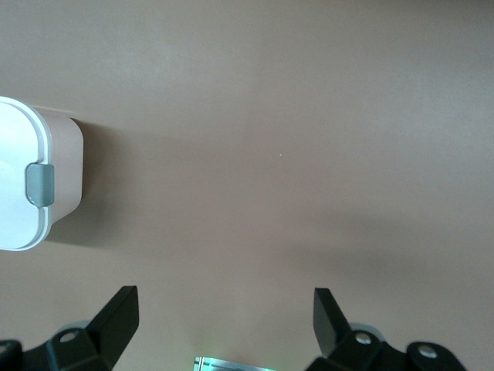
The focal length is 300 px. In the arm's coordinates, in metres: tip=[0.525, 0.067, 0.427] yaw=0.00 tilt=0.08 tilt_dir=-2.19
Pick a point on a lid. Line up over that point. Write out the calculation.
Lid: at (26, 169)
Going straight down, the gripper lands at: (251, 177)
Gap right in the picture: about -0.312 m
Gap up in the picture: about 0.040 m
Picture right, in the arm's axes = (cos(yaw), sin(yaw)) = (cos(0.00), sin(0.00)) = (1.000, 0.000)
Picture up, in the arm's axes = (-sin(yaw), cos(yaw)) = (0.000, 1.000)
Move = gap right * picture right + gap up * picture up = -0.312 * (1.000, 0.000) + 0.040 * (0.000, 1.000) = (-0.312, 0.040) m
New position = tip + move = (0.525, 0.067) + (-0.312, 0.040) = (0.213, 0.107) m
Length of the move = sqrt((-0.312)^2 + 0.040^2) = 0.315 m
Lined up before the move (within 0.02 m)? 0.315 >= 0.02, so no
